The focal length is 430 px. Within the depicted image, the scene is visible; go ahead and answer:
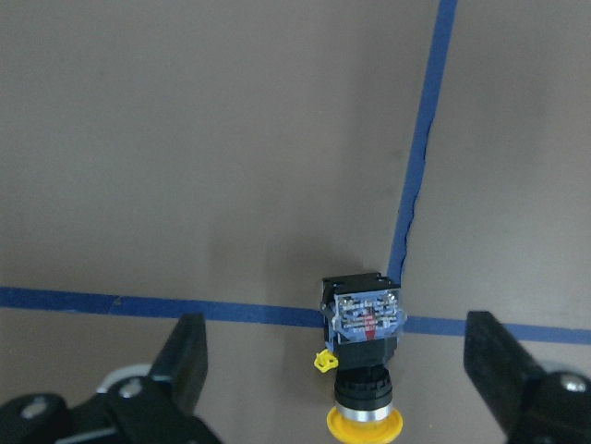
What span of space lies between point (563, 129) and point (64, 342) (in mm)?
286

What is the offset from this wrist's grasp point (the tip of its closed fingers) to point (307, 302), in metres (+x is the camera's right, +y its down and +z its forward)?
(-0.009, 0.004, 0.069)

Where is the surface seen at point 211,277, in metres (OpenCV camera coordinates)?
(-0.045, 0.028, 0.215)

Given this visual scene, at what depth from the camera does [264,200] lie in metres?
0.215

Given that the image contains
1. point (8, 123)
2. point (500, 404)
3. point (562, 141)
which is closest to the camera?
point (500, 404)

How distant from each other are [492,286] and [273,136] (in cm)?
15.2

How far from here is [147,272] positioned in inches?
8.21

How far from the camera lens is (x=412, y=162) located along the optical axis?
0.228 metres

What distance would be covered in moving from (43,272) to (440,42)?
0.734 feet

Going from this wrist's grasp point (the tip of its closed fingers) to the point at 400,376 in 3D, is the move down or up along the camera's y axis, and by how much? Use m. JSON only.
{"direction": "down", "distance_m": 0.051}

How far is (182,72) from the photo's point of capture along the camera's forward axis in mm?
198

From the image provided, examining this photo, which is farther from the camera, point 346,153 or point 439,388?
point 439,388

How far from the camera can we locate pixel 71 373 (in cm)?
20.9

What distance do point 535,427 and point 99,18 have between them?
0.213m

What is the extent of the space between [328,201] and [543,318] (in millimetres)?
155

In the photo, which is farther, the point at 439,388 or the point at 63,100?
the point at 439,388

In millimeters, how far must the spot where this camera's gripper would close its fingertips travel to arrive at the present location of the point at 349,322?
46

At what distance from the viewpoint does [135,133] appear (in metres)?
0.198

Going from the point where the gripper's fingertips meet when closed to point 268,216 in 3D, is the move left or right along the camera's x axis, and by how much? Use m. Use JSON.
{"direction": "left", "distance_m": 0.029}

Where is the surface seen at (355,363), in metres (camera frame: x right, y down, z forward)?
(0.025, 0.068, 0.205)

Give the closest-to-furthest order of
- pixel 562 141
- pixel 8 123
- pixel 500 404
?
1. pixel 500 404
2. pixel 8 123
3. pixel 562 141

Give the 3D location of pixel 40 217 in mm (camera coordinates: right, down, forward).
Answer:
(-119, -1, 195)

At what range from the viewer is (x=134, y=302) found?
209 mm

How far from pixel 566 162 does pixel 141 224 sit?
234mm

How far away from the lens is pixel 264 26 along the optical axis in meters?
0.203

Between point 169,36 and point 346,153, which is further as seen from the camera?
point 346,153

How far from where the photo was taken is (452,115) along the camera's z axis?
229mm
